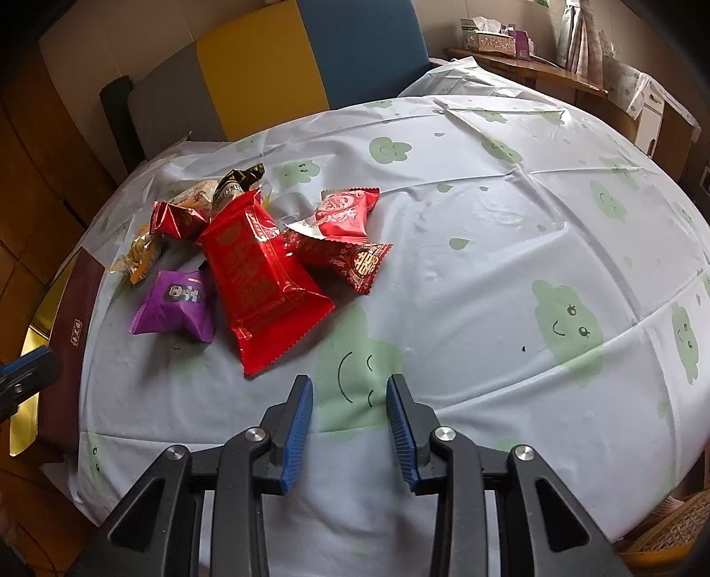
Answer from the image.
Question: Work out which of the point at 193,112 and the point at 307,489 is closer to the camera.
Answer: Comparing the point at 193,112 and the point at 307,489, the smaller distance from the camera belongs to the point at 307,489.

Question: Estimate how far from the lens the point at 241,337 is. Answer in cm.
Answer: The point at 241,337 lies at roughly 14.7 cm from the camera.

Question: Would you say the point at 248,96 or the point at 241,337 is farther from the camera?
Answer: From the camera's viewpoint, the farther of the point at 248,96 and the point at 241,337 is the point at 248,96.

